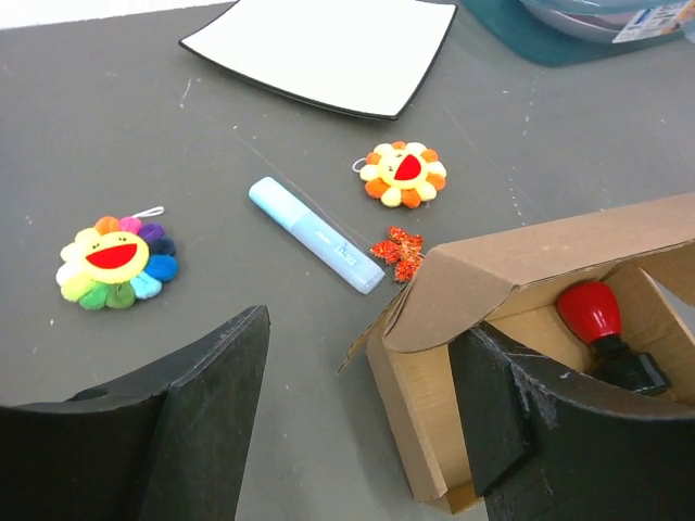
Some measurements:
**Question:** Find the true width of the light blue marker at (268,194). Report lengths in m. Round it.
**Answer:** 0.02 m.

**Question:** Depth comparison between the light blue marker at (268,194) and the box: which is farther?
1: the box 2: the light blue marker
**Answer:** 2

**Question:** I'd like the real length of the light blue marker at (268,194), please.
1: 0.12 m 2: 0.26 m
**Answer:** 1

